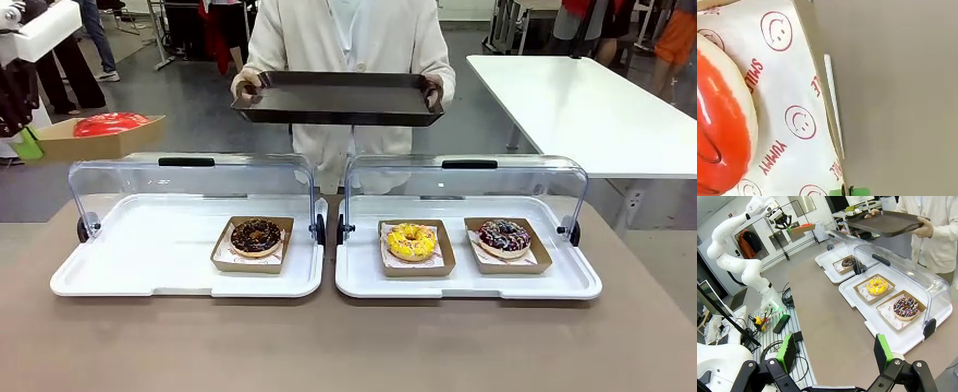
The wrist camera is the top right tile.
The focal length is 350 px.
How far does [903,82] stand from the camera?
448 mm

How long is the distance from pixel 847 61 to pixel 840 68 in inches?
0.54

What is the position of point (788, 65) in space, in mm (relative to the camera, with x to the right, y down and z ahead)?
(-18, -15, 161)

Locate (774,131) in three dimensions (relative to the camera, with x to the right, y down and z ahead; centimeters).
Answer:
(-2.7, 1.7, 17.8)

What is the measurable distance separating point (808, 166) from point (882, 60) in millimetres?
291

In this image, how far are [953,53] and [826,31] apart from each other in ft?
0.541

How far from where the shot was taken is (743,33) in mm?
163

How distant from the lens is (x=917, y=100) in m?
0.451

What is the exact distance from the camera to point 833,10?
44.0 centimetres

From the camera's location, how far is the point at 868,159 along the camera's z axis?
486 mm

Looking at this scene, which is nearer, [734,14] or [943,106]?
[734,14]

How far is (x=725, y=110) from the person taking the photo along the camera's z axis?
0.147 meters

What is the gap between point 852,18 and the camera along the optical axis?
1.439 feet

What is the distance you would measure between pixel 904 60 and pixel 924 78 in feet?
0.114

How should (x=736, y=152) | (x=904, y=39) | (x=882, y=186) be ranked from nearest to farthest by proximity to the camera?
(x=736, y=152)
(x=904, y=39)
(x=882, y=186)

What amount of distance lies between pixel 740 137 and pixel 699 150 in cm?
2.0

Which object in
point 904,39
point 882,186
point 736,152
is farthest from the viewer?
point 882,186

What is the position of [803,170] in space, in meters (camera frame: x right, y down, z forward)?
(-0.013, 0.038, 0.182)

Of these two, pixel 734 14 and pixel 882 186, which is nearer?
pixel 734 14

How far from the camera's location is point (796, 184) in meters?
0.188

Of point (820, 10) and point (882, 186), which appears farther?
point (882, 186)

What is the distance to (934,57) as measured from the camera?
432 millimetres
